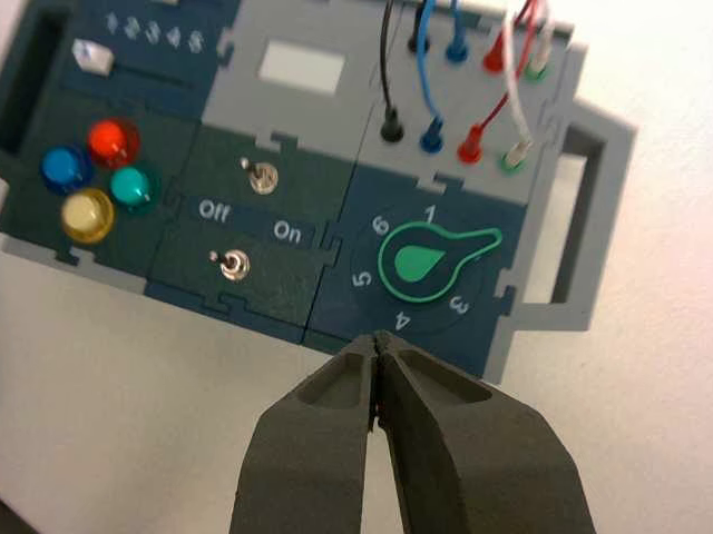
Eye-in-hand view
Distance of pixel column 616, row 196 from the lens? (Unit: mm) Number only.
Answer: 262
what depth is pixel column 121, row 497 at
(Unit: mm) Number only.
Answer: 351
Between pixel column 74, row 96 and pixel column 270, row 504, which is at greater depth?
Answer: pixel column 74, row 96
